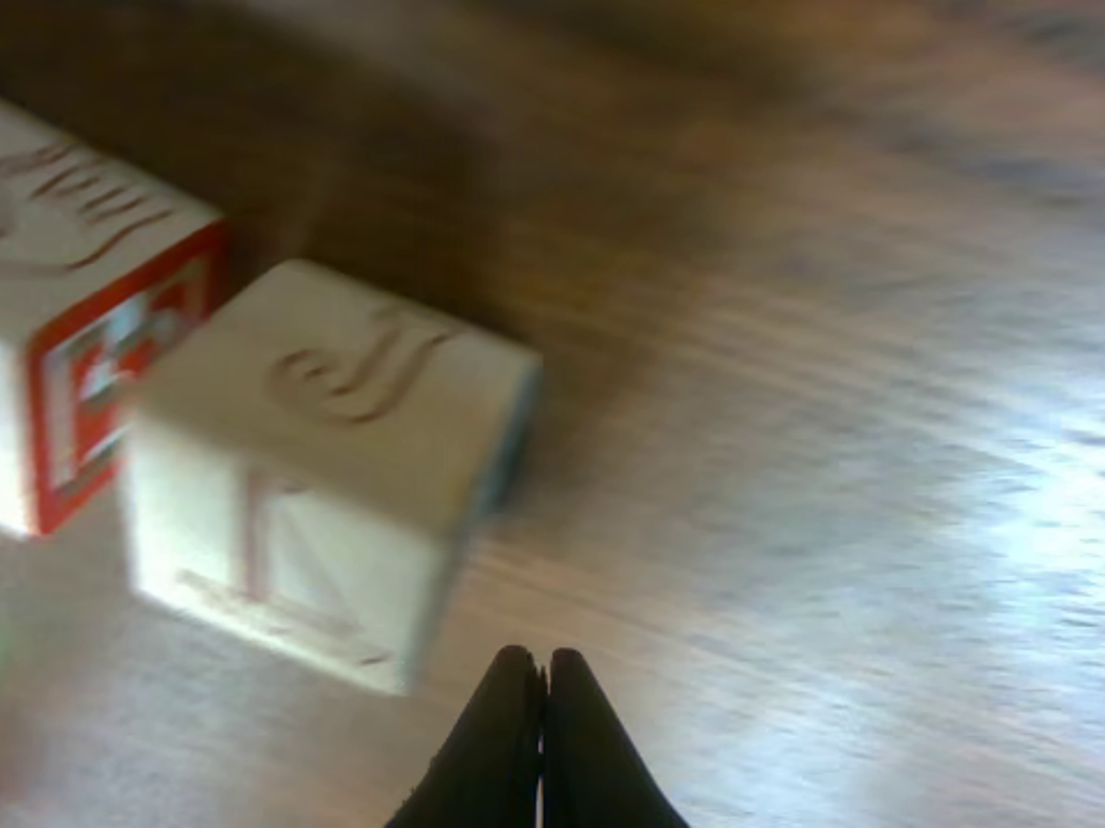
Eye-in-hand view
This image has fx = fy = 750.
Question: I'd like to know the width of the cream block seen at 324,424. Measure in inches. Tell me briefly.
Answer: Somewhere near 1.2 in.

